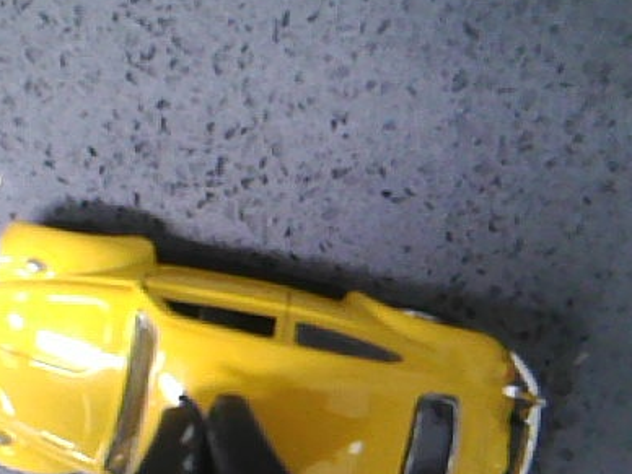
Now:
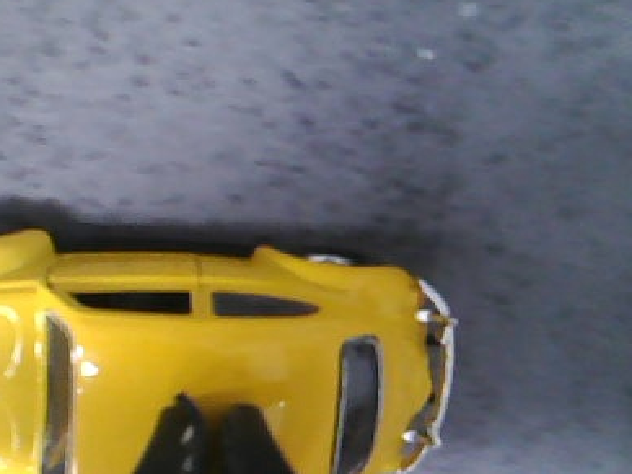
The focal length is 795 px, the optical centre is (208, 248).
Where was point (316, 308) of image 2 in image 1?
moved
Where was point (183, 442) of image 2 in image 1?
on the gripper
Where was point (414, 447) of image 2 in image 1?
moved
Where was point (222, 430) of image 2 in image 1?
on the gripper
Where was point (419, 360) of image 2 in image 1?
moved
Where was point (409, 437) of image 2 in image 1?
moved
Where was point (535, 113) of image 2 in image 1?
out of view
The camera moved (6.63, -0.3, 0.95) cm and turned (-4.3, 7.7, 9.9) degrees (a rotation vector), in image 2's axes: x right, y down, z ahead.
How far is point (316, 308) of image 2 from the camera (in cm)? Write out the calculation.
In image 1: it moved, so can't triangulate
Estimated depth ≈ 13.2 cm
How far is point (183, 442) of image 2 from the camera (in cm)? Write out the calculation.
In image 1: it moves with the camera, so can't triangulate
Estimated depth ≈ 10.1 cm
